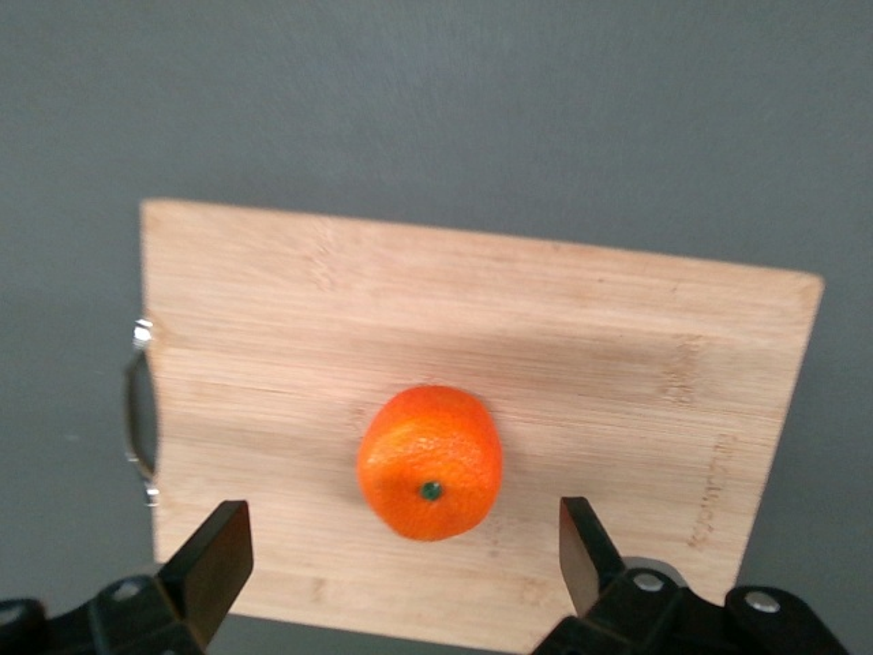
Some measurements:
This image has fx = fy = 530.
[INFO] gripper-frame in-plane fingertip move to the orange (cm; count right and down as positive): (+0.5, -0.6)
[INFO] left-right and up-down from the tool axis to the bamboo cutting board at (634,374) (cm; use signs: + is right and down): (+10.8, -3.2)
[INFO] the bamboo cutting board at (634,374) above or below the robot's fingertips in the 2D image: above
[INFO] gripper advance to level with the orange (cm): 5.7
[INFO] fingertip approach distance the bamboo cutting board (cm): 10.4
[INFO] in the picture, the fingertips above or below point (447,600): above
